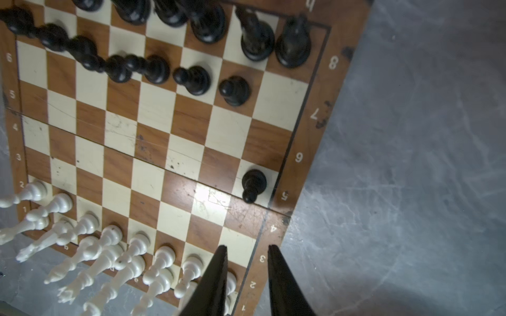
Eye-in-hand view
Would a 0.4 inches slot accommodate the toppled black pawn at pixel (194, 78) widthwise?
no

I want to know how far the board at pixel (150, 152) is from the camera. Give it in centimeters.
12.7 centimeters

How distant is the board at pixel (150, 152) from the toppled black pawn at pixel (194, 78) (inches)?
2.4 inches

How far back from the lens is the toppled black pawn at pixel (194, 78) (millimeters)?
98 millimeters

